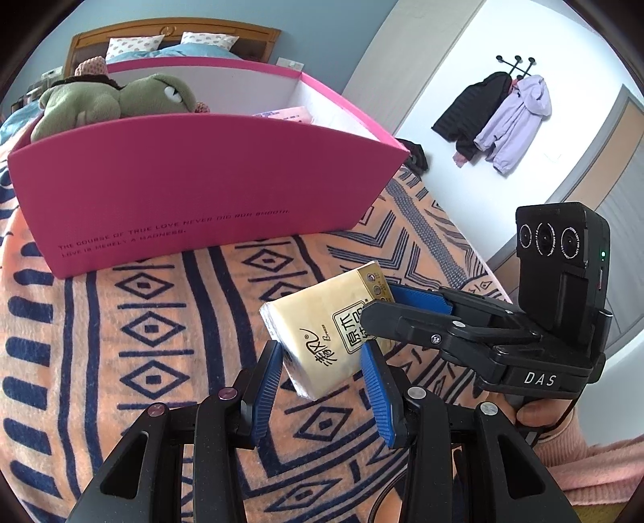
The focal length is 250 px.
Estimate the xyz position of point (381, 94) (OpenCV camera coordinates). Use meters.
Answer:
(0.474, -1.558, 1.571)

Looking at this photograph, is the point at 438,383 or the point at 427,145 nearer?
the point at 438,383

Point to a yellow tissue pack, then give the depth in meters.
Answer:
[325, 326], 0.120 meters

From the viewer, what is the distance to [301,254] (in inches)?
8.35

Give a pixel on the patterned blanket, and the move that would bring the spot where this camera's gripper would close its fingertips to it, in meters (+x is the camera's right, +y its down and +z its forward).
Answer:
(120, 342), offset (-0.121, 0.000, -0.021)

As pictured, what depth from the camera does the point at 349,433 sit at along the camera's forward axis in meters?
0.14

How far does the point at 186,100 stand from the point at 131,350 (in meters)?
0.16

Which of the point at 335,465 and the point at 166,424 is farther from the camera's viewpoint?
the point at 335,465

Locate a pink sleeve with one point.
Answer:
(601, 469)

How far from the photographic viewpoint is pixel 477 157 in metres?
1.14

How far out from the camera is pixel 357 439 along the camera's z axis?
0.14 meters

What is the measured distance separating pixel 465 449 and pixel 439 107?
187.3 centimetres

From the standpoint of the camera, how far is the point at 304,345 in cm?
11.4

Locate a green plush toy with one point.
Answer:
(112, 101)

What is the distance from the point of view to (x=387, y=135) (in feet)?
0.65

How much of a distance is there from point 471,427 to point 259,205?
0.572 feet

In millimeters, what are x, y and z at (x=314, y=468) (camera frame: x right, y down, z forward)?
(-5, 106, 115)

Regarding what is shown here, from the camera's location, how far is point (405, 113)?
1.46 meters

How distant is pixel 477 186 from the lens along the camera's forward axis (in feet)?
3.90

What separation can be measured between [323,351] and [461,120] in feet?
5.22

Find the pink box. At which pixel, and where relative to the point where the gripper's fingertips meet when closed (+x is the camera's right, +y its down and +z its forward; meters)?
(180, 192), offset (-0.082, -0.087, -0.011)

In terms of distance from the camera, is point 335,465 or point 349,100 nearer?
point 335,465
